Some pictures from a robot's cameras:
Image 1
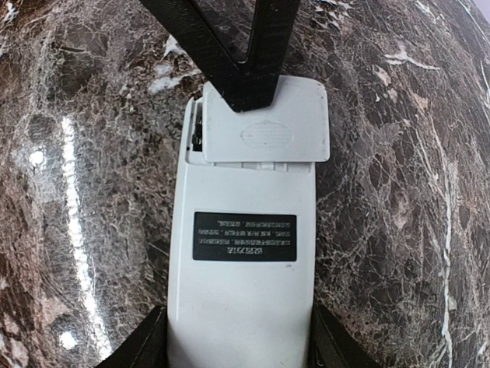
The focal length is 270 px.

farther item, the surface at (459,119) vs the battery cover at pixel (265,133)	The surface at (459,119).
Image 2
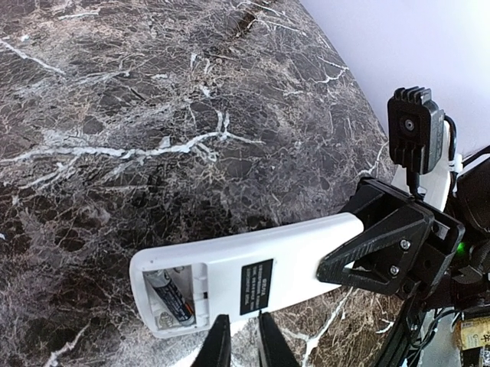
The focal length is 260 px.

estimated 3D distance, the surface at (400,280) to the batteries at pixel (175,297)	15.0 cm.
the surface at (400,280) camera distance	15.3 cm.
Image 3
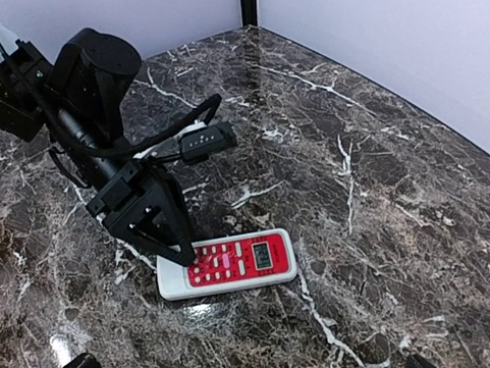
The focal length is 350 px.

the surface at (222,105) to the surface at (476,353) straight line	48.6 cm.
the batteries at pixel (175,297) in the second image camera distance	11.6 cm.
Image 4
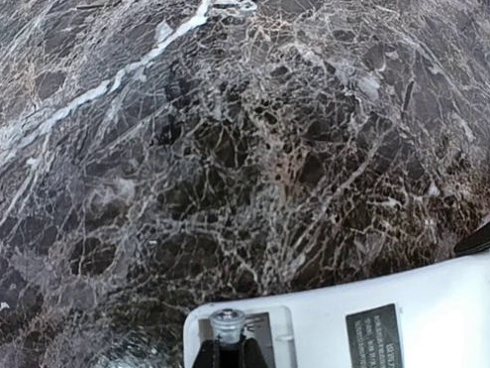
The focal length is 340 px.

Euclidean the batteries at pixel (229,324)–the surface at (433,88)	13.3 cm.
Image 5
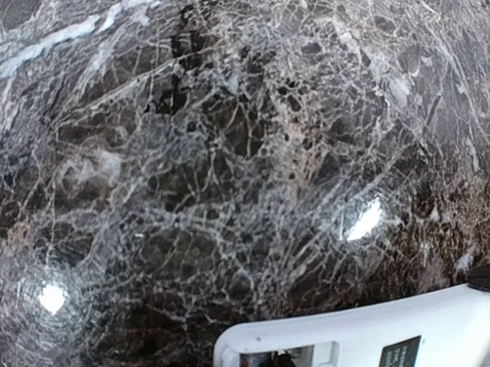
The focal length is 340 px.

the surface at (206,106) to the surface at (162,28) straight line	3.1 cm.
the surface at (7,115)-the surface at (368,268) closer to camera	The surface at (7,115).
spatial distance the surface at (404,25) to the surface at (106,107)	12.3 cm.
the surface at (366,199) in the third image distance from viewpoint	39.6 cm.
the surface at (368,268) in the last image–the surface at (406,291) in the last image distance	2.3 cm.
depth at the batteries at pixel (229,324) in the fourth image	8.9 cm.
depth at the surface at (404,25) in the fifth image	12.2 cm.
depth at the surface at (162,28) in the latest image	10.0 cm.
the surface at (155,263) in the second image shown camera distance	10.4 cm.
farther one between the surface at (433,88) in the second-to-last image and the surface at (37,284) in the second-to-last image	The surface at (433,88) in the second-to-last image.
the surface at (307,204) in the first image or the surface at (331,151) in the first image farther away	The surface at (331,151) in the first image.
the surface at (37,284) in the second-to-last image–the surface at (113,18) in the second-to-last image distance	12.8 cm.
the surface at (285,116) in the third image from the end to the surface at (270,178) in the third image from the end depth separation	9.2 cm.
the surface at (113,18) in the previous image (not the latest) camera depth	14.6 cm.
